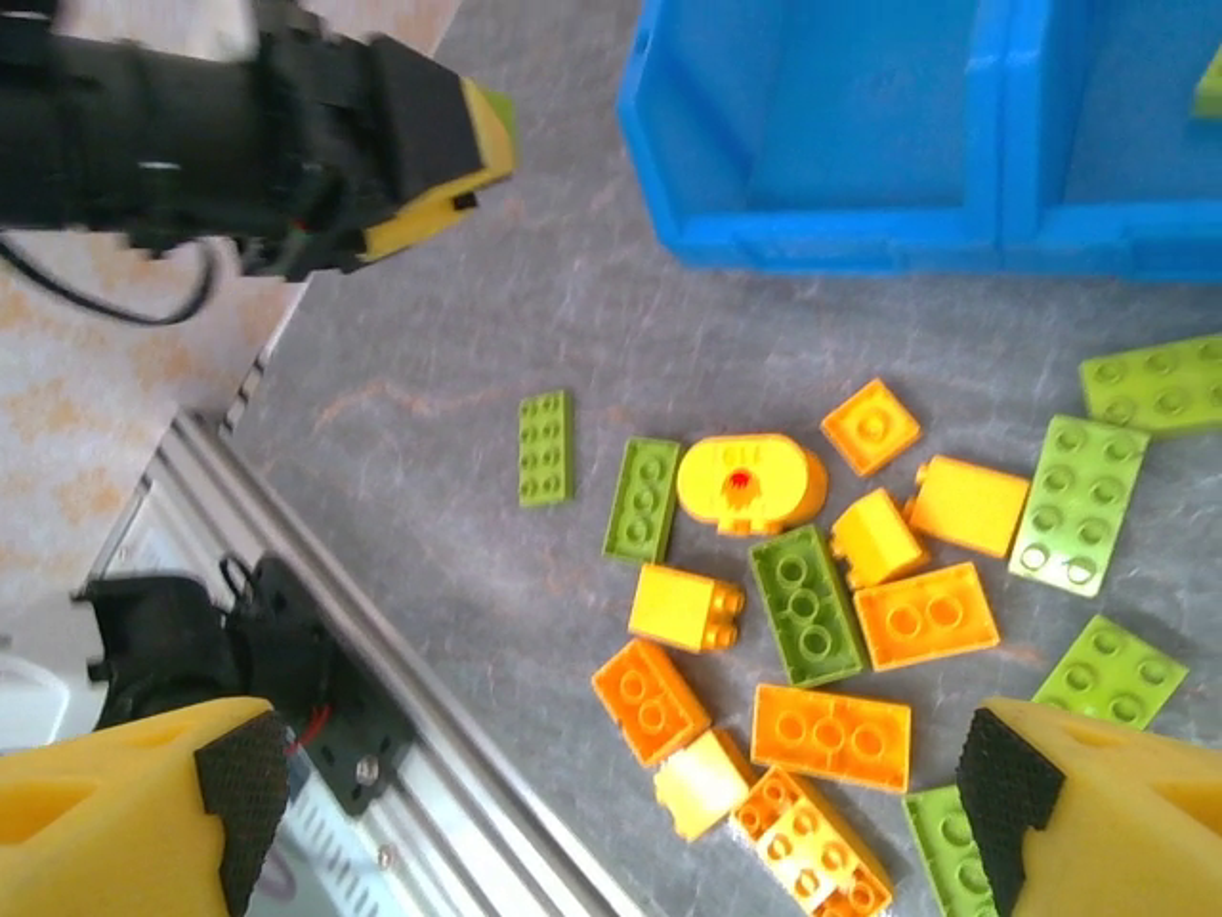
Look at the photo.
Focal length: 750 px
In a left-right flipped copy of this picture, which side would the green lego near (1114, 677) be on relative to the orange brick near (930, 616), left or right?
A. right
B. left
B
If the screen darkens row by row starting at the bottom, which of the green lego near (1114, 677) or the green brick near (1089, 467) goes dark first?
A. the green brick
B. the green lego
B
Which is horizontally closer to the image's right edge, the orange brick near (930, 616) or the green lego near (1114, 677)?
A. the green lego
B. the orange brick
A
Moving the green brick near (1089, 467) which way, left or right, would make it more off-centre in the picture?
A. right
B. left
A
